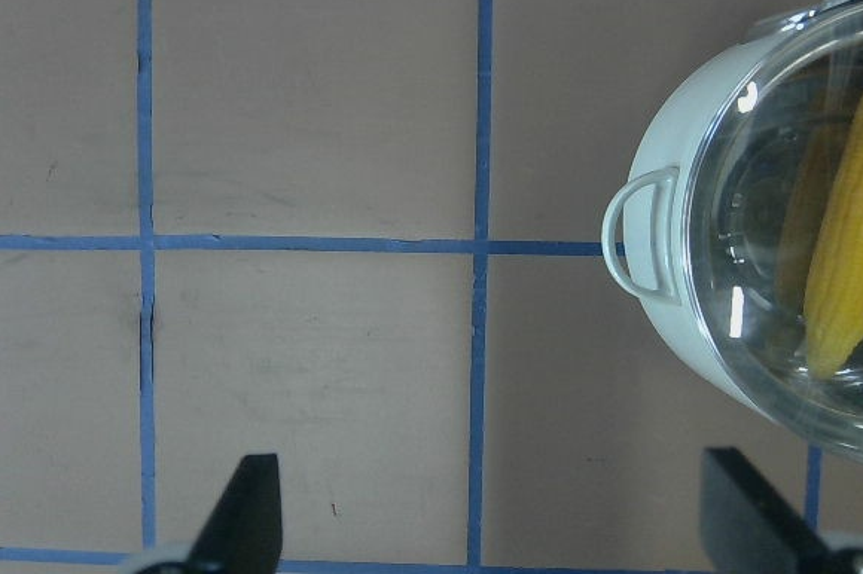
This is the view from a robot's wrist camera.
For the TCP to aim directly at the pot near (x=703, y=208), the required in-plane correction is 12.8 centimeters right and 4.2 centimeters up.
Measured along the approach axis, the fingertips are short of the pot near (x=703, y=208) by 20.0 centimeters.
